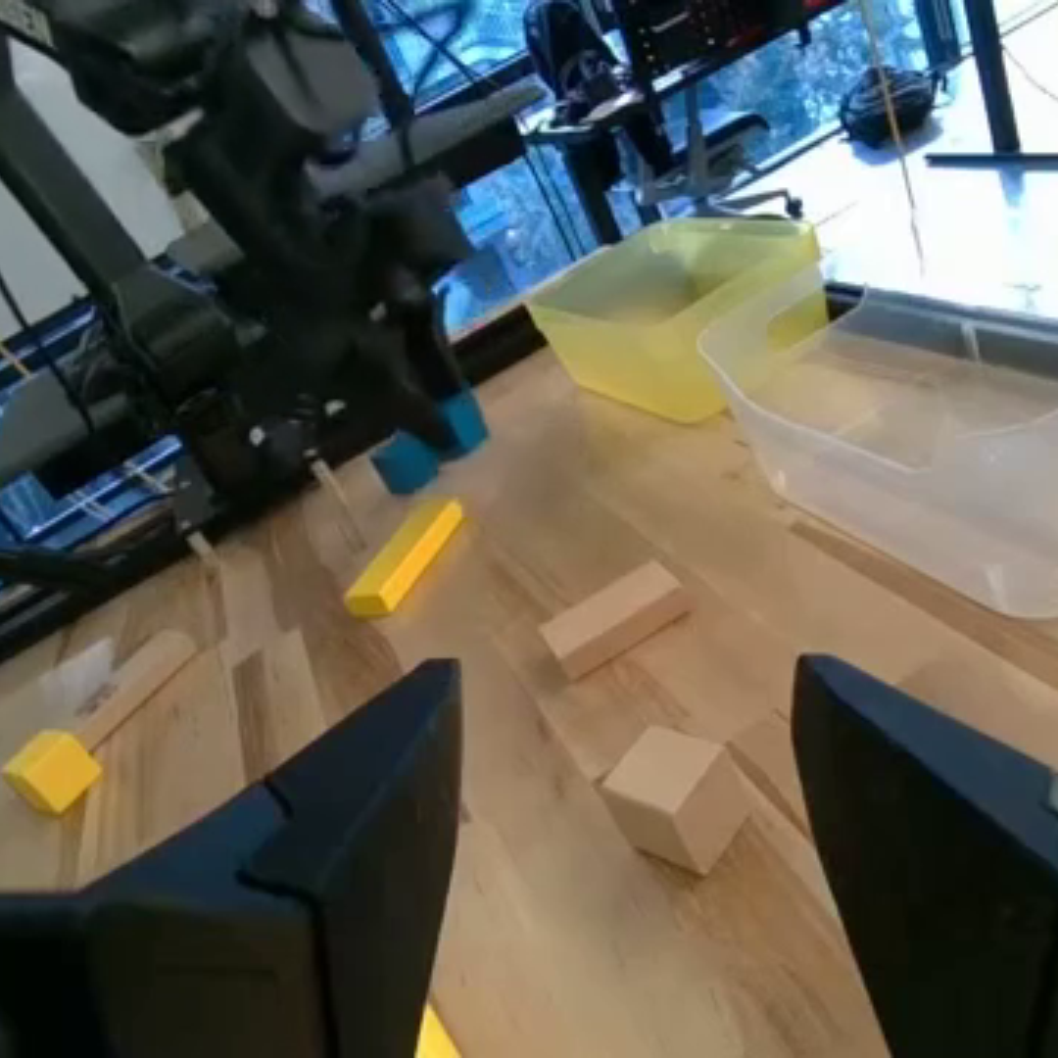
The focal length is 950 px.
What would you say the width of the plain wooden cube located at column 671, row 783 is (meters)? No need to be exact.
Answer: It's about 0.04 m across.
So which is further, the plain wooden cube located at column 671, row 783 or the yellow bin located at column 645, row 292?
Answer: The yellow bin, by depth.
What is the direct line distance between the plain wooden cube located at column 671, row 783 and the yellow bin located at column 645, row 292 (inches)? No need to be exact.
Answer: My estimate is 20 in.
